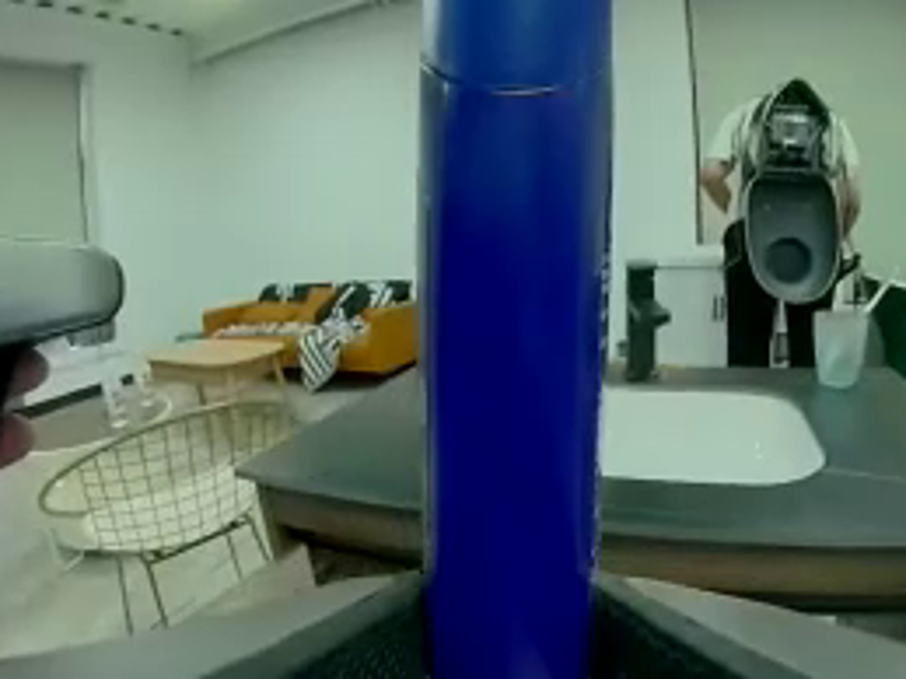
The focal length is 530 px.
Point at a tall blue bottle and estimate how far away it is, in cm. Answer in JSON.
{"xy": [512, 159], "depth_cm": 7.8}
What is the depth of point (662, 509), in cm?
42.1
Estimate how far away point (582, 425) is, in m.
0.086
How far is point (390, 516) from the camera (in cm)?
47.7
